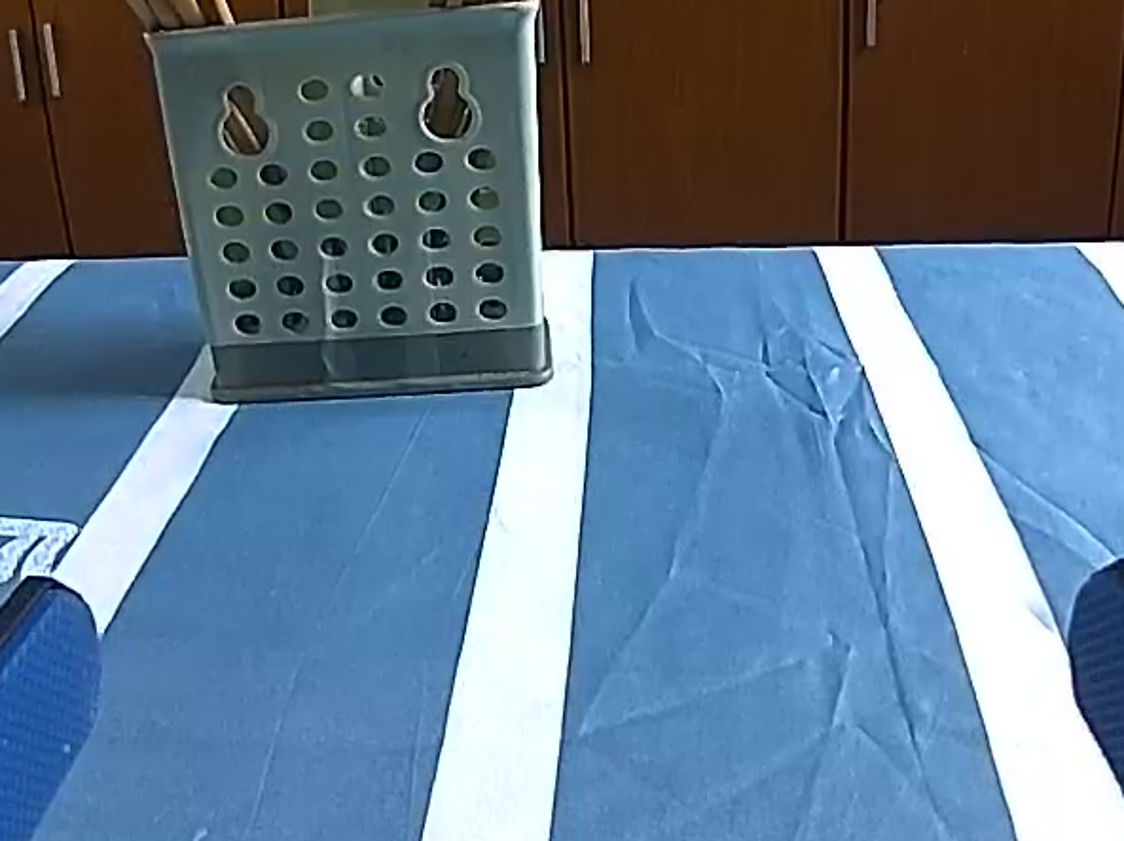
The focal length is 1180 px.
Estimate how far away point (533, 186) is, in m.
0.404
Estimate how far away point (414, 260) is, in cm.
41.0
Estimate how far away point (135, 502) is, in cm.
36.0
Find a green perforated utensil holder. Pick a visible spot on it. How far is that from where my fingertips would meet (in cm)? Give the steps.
Where the fingertips would meet: at (598, 569), depth ≈ 12.9 cm
Green perforated utensil holder: at (353, 154), depth ≈ 39.1 cm
Ahead = object depth − fingertip depth = 39.1 − 12.9 = 26.2 cm
Right of the fingertips ≈ -8.1 cm
Down from the fingertips ≈ -6.7 cm
Distance = √(ahead² + right² + down²) = √(26.2² + (-8.1)² + (-6.7)²) = 28.2 cm
